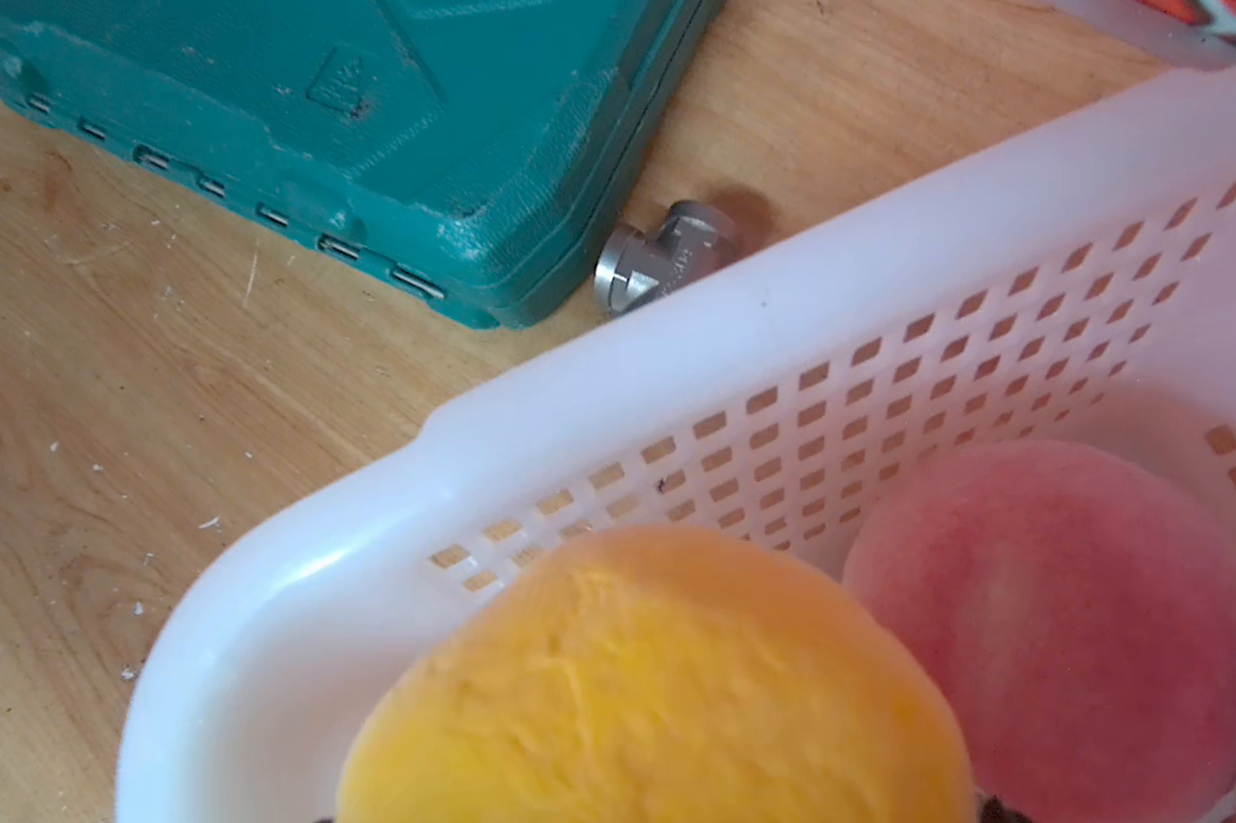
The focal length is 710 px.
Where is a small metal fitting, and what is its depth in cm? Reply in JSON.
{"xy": [661, 259], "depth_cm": 21.9}
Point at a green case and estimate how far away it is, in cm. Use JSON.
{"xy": [330, 29], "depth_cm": 20.1}
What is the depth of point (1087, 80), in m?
0.243
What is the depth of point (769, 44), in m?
0.253
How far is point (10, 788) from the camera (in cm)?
21.7
